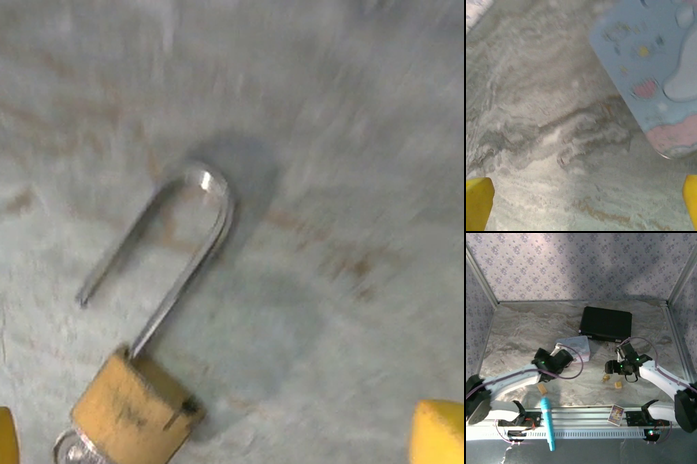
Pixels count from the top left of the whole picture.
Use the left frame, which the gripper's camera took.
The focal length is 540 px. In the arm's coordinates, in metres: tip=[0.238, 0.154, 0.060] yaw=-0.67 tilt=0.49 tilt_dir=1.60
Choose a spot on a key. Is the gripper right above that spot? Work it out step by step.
Key: at (81, 460)
Spot straight below the gripper: (274, 347)
Error right in the image ≈ -0.059 m
Error up in the image ≈ -0.042 m
Image right, in the arm's axes = (cos(yaw), sin(yaw)) = (cos(-0.67), sin(-0.67)) = (0.784, -0.621)
Image up, in the arm's axes = (-sin(yaw), cos(yaw)) = (0.621, 0.784)
Move = error right * image right + error up * image up = -0.059 * (0.784, -0.621) + (-0.042) * (0.621, 0.784) = (-0.072, 0.004) m
Goal = tip + move = (0.238, 0.154) + (-0.072, 0.004) = (0.166, 0.158) m
Distance to move = sqrt((-0.072)^2 + 0.004^2) = 0.072 m
Lined up (within 0.02 m)? 0.072 >= 0.02, so no
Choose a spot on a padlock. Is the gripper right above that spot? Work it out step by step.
Padlock: at (133, 416)
Spot straight below the gripper: (274, 347)
Error right in the image ≈ -0.035 m
Error up in the image ≈ -0.019 m
Image right, in the arm's axes = (cos(yaw), sin(yaw)) = (cos(-0.67), sin(-0.67)) = (0.784, -0.621)
Image up, in the arm's axes = (-sin(yaw), cos(yaw)) = (0.621, 0.784)
Move = error right * image right + error up * image up = -0.035 * (0.784, -0.621) + (-0.019) * (0.621, 0.784) = (-0.039, 0.007) m
Goal = tip + move = (0.238, 0.154) + (-0.039, 0.007) = (0.199, 0.161) m
Distance to move = sqrt((-0.039)^2 + 0.007^2) = 0.040 m
Lined up (within 0.02 m)? 0.040 >= 0.02, so no
